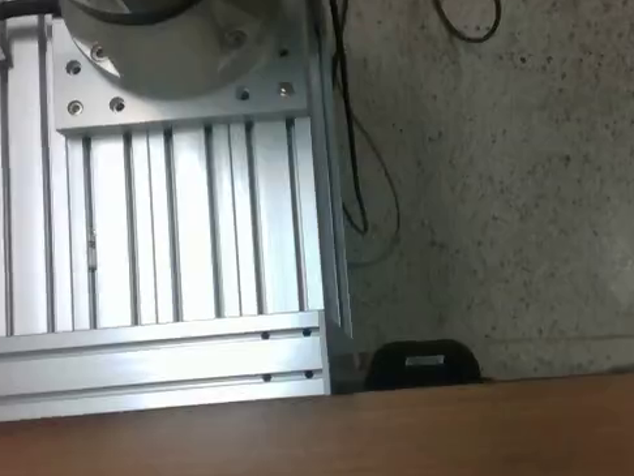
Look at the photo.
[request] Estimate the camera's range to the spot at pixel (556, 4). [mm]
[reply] 1627 millimeters
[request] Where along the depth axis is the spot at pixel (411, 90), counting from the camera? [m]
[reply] 1.621 meters
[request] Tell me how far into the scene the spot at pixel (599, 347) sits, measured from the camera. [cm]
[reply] 151.8 centimeters
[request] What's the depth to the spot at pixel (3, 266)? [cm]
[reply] 59.9 centimeters
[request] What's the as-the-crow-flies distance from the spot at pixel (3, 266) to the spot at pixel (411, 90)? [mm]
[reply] 1152 millimeters
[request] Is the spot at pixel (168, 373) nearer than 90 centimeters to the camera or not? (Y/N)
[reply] Y
